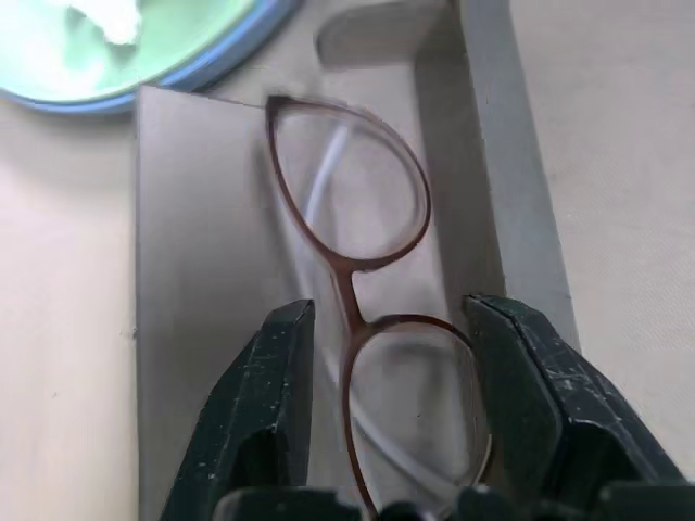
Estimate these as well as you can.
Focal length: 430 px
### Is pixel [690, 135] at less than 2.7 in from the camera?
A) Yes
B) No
B)

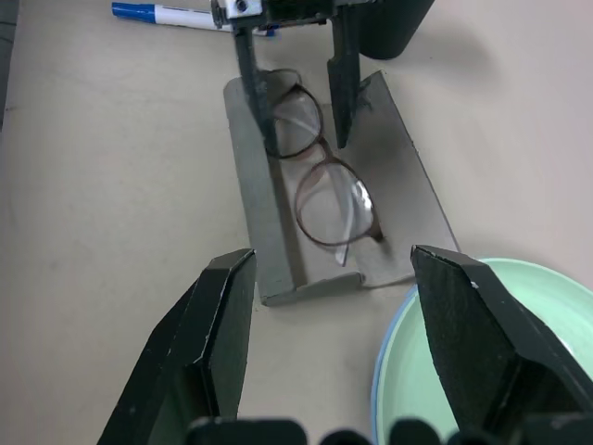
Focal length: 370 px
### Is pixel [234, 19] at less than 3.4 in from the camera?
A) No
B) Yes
A)

